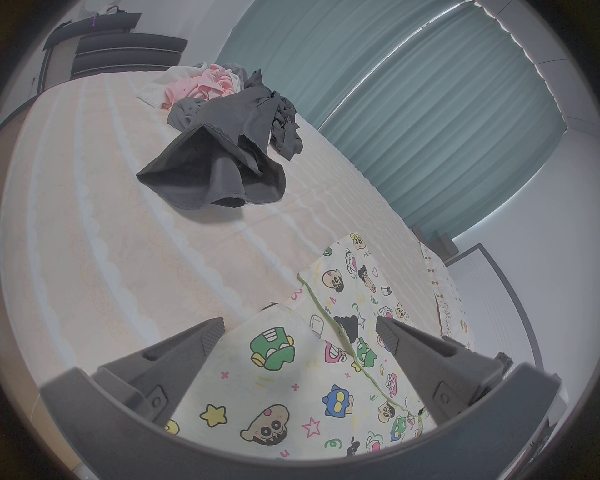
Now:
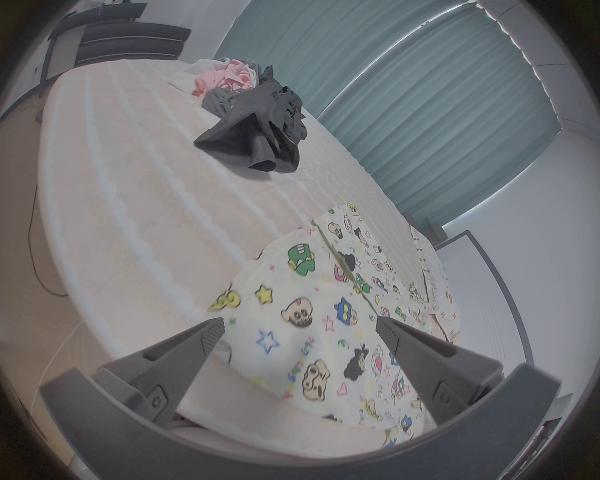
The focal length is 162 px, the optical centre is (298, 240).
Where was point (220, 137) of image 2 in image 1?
[164, 166]
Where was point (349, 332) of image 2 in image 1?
[343, 425]
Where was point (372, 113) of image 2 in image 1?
[376, 121]
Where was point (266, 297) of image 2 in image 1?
[216, 418]
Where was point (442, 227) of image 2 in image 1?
[453, 240]
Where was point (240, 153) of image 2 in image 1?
[203, 182]
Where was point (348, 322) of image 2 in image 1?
[342, 414]
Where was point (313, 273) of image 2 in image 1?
[292, 364]
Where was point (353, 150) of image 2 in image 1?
[356, 162]
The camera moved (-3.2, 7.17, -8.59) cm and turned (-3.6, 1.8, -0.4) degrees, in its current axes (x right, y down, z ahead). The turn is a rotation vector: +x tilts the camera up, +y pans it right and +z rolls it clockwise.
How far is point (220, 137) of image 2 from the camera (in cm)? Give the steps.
Same point in image 1: (164, 166)
Lens distortion: too large to triangulate
Depth by eye: about 22.1 cm
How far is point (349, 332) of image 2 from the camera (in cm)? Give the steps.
Same point in image 1: (343, 425)
Lens distortion: too large to triangulate
Depth by eye: about 22.2 cm
